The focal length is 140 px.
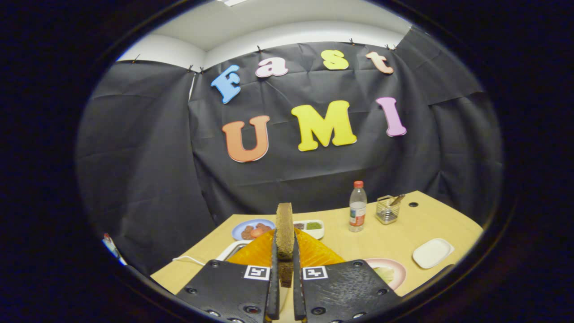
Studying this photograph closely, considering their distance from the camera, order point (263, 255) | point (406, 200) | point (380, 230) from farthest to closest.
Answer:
point (406, 200) → point (380, 230) → point (263, 255)

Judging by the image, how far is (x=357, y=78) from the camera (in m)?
0.735

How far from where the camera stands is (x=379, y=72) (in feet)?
2.230

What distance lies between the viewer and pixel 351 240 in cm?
42.3

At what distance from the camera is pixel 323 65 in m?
0.747

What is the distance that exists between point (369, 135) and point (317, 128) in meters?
0.328

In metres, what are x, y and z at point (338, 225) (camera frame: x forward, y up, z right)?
(0.550, -0.305, 0.206)

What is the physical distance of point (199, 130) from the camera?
2.591ft

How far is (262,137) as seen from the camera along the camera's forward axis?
0.855 meters

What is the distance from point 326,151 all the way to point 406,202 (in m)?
0.584

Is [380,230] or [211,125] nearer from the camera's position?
[380,230]

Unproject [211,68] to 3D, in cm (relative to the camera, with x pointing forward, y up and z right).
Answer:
(77.2, 90.1, -65.5)

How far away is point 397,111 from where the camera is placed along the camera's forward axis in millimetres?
711

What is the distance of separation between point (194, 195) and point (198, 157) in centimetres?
28.7

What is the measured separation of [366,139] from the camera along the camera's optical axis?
78.7cm

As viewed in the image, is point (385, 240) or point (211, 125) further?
point (211, 125)

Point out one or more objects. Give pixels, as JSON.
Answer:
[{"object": "orange toaster", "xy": [236, 250]}]

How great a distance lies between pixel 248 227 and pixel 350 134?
2.666 feet
